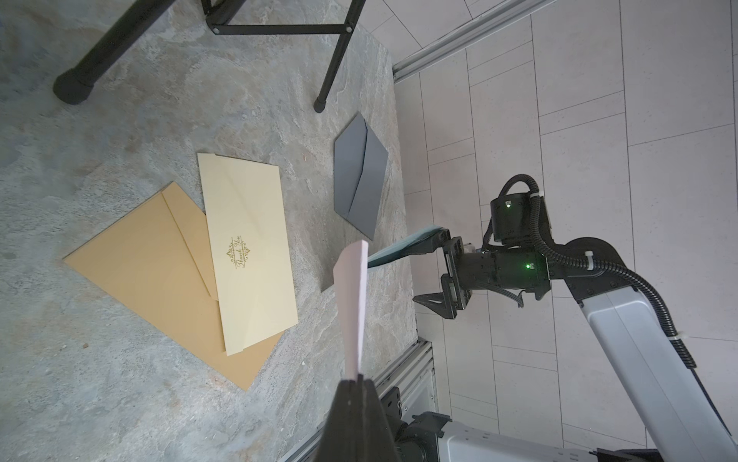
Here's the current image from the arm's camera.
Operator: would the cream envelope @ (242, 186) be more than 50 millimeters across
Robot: Yes
